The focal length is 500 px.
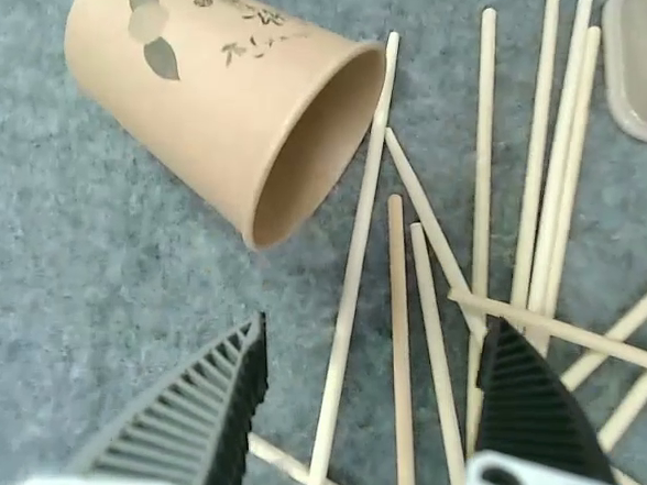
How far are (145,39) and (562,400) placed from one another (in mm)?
129

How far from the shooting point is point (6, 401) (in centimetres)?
17.6

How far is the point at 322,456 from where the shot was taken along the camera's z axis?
0.171 meters

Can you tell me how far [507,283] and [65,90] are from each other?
181 millimetres

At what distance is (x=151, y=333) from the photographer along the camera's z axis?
0.179 m

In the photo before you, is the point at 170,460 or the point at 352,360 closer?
the point at 170,460

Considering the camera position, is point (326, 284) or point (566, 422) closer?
point (566, 422)

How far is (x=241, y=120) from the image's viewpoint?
0.396 feet

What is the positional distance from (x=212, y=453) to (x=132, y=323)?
11.0cm

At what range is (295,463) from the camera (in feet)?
0.569

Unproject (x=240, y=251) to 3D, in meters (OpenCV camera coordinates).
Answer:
(-0.031, 0.003, 0.183)

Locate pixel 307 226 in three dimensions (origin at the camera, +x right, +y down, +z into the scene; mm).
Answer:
(-6, -6, 184)

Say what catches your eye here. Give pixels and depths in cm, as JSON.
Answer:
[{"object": "chopsticks", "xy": [352, 304], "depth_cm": 17.7}, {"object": "paper cup", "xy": [226, 103], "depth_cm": 12.3}]

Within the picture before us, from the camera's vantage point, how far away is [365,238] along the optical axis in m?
0.180

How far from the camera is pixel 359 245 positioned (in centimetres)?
17.9

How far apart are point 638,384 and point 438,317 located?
0.244 ft

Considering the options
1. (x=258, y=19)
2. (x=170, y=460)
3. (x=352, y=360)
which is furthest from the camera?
(x=352, y=360)

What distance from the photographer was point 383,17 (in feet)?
0.642
